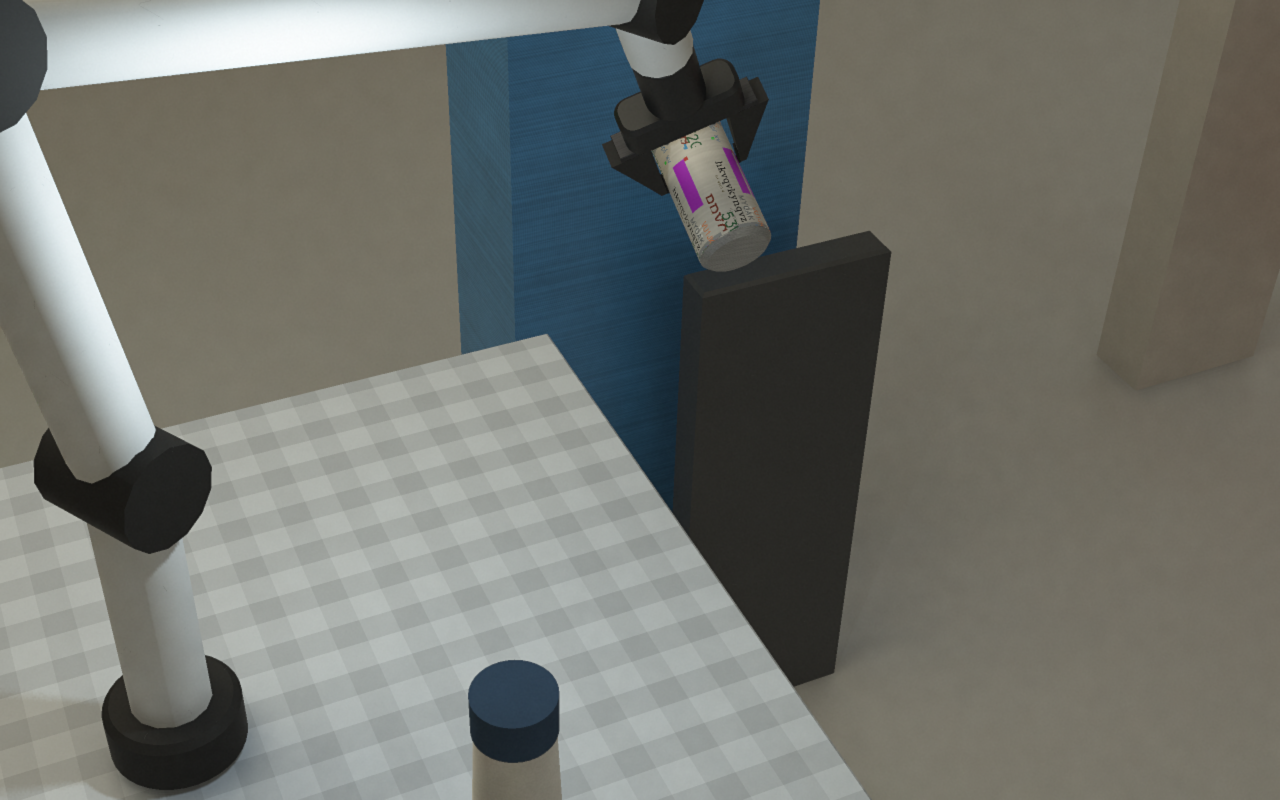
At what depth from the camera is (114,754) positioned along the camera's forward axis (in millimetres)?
902

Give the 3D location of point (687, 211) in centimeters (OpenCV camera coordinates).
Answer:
(3.3, -13.1, 119.7)

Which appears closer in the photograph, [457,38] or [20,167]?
[20,167]

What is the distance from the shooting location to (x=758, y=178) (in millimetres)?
1869

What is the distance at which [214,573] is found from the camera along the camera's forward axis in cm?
103.4

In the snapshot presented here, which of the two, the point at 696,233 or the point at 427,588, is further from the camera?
the point at 696,233

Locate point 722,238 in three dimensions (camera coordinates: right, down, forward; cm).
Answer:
(5.6, -11.0, 117.5)

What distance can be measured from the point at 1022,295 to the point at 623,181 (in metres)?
1.35

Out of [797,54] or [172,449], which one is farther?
[797,54]

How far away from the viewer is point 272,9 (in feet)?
2.44

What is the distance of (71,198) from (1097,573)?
192.1cm

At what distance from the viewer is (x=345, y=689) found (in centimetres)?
96.4

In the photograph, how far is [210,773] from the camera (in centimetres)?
90.5

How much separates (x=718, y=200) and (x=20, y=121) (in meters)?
0.60

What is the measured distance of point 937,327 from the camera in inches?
113.30

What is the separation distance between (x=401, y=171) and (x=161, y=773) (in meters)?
2.43

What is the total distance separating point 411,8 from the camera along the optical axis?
2.673ft
